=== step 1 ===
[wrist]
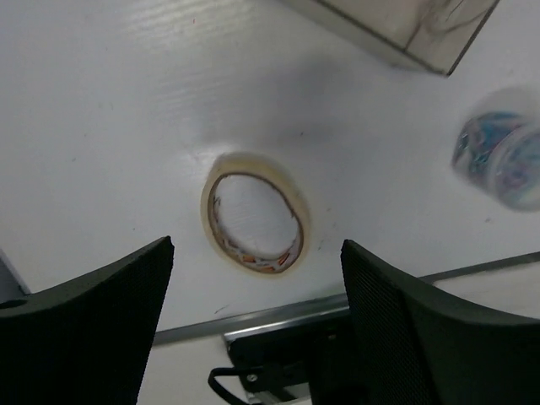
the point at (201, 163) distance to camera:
24.2 cm
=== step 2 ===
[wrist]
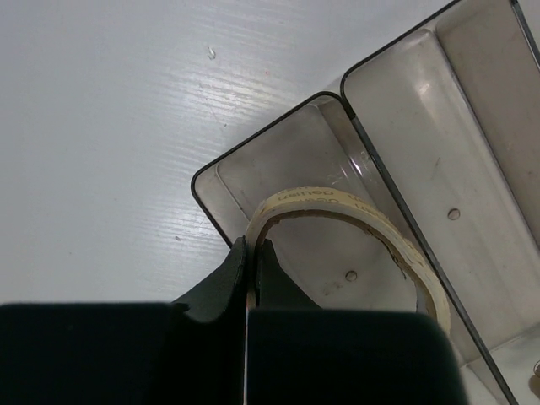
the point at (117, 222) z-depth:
21.2 cm
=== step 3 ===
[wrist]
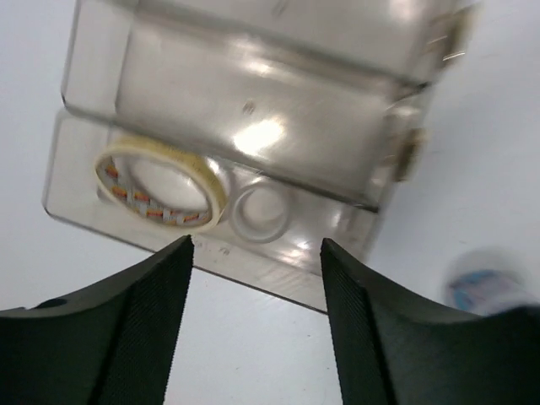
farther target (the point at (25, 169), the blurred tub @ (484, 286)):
the point at (25, 169)
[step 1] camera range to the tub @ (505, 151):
20.3 cm
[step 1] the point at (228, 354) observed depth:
32.4 cm
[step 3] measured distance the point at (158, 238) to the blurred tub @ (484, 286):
27.6 cm
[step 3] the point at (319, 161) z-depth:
27.5 cm
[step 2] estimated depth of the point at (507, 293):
22.5 cm
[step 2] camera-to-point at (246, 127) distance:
19.8 cm
